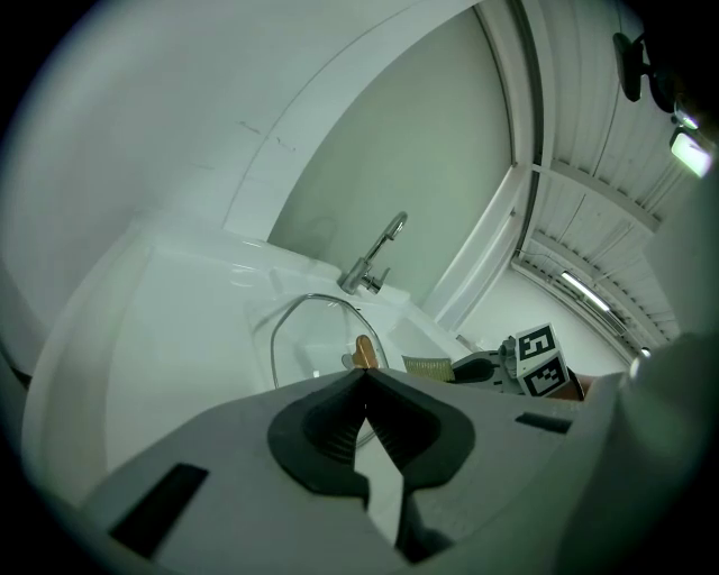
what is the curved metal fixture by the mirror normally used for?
running water into the sink
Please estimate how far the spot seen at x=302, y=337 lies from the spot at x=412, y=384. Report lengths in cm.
35.3 cm
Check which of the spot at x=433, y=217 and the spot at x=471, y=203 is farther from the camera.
the spot at x=471, y=203
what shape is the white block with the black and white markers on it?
a cube
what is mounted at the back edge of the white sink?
a silver faucet
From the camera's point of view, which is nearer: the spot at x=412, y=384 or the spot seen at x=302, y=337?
the spot at x=412, y=384
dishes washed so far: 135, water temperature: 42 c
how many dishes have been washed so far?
135 dishes have been washed so far.
